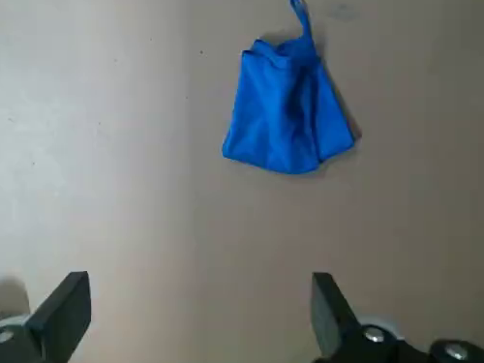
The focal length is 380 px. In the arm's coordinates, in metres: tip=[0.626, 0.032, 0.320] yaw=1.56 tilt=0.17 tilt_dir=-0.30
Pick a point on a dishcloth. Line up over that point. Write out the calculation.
Dishcloth: pixel (286, 109)
Where the gripper would land: (229, 120)
Gap right in the picture ≈ 0.064 m
Gap up in the picture ≈ 0.016 m
Picture right, in the arm's axes = (cos(yaw), sin(yaw)) = (cos(1.56), sin(1.56)) = (0.011, 1.000)
Picture up, in the arm's axes = (-sin(yaw), cos(yaw)) = (-1.000, 0.011)
Move = gap right * picture right + gap up * picture up = 0.064 * (0.011, 1.000) + 0.016 * (-1.000, 0.011) = (-0.015, 0.064) m
Target = tip + move = (0.626, 0.032) + (-0.015, 0.064) = (0.611, 0.096) m
Length of the move = sqrt((-0.015)^2 + 0.064^2) = 0.066 m
Lined up before moving (within 0.02 m)? 0.066 >= 0.02, so no
